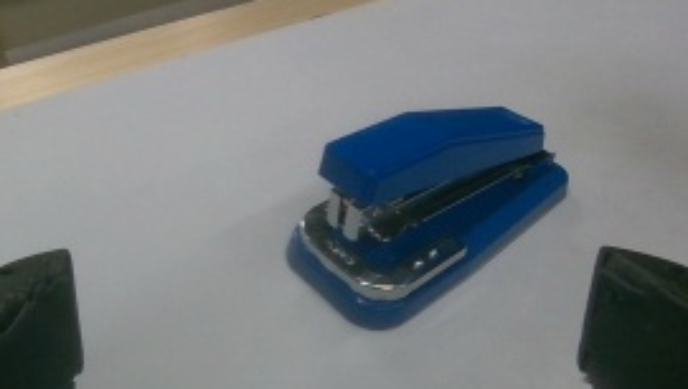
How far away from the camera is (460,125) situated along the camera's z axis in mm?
214

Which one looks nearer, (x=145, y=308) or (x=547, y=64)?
(x=145, y=308)

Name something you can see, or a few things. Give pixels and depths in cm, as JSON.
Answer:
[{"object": "stapler", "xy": [432, 209], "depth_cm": 21.6}]

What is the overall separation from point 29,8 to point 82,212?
1.296 metres

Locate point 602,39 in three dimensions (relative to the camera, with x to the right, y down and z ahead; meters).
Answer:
(0.177, -0.106, 0.416)

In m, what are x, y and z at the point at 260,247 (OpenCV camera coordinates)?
(-0.035, 0.022, 0.225)

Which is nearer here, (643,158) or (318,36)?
(643,158)

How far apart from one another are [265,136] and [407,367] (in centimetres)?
15.0

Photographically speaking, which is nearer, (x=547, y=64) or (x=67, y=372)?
(x=67, y=372)

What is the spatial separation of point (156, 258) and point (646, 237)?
0.208 meters

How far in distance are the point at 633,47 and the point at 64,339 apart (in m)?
0.426

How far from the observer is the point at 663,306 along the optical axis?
81 mm

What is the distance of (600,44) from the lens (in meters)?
0.411

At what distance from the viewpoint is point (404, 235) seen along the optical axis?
0.211m

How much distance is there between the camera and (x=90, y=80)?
1.200 ft

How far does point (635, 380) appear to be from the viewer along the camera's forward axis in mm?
86

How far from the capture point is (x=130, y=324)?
18.7 cm

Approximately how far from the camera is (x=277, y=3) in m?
0.492
